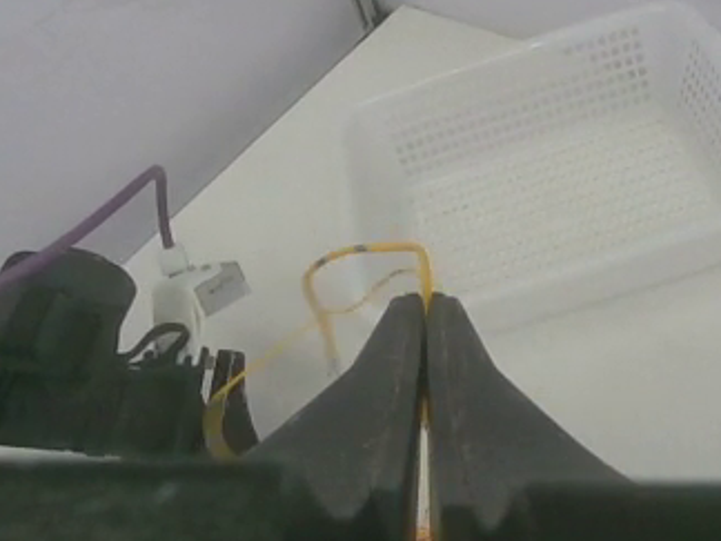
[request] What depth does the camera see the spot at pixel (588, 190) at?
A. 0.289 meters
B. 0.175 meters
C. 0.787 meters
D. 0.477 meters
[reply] C. 0.787 meters
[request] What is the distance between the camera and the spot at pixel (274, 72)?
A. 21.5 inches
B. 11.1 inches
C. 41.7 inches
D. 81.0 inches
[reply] C. 41.7 inches
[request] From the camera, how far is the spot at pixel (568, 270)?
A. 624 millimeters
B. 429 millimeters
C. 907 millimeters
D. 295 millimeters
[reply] A. 624 millimeters
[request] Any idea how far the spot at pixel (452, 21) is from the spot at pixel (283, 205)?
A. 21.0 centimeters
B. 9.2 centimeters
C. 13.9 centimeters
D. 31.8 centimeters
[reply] D. 31.8 centimeters
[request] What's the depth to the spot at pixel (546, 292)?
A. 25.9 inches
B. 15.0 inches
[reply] A. 25.9 inches
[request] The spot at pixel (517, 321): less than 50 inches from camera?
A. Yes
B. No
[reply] A. Yes
